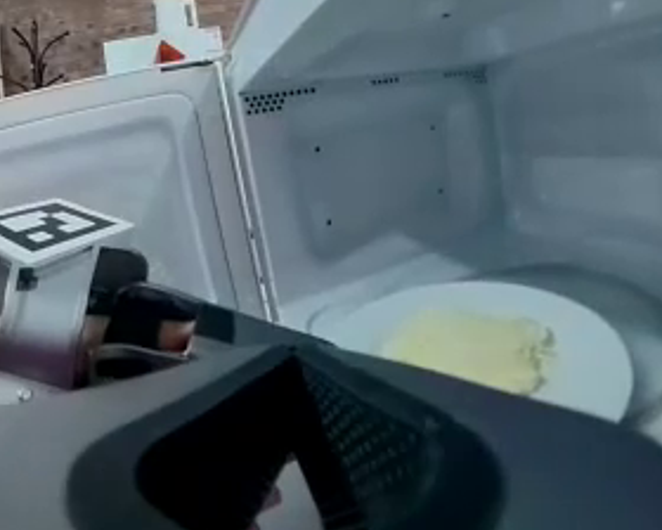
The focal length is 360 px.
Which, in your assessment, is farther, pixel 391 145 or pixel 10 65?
pixel 10 65

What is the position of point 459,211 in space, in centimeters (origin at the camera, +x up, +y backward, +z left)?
(4.9, -34.7, -12.8)

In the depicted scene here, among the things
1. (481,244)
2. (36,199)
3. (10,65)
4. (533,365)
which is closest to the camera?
(533,365)

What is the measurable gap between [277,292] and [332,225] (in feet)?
0.231

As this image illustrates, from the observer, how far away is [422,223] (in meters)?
0.335

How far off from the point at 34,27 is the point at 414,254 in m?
1.788

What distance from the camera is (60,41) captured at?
4.351 feet

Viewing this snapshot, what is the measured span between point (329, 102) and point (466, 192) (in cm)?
17.0

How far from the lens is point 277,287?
0.294 metres

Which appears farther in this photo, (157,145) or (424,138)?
(424,138)

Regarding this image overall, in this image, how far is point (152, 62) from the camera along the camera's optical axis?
1.123 m

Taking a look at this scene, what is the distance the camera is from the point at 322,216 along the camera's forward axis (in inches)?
11.48

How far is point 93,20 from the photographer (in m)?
1.360

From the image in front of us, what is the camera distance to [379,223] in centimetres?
31.6

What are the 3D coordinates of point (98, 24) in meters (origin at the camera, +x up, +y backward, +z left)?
(1.235, -1.378, 1.259)

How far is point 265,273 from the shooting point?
0.945 feet

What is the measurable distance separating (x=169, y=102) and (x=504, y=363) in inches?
10.56

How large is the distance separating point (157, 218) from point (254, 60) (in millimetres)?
150

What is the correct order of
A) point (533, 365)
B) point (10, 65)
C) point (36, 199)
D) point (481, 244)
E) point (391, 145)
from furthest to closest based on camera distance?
point (10, 65)
point (481, 244)
point (391, 145)
point (36, 199)
point (533, 365)

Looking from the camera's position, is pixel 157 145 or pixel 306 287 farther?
pixel 306 287

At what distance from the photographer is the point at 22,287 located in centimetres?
11.5

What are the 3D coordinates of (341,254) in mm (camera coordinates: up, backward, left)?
(9, -309, -9)
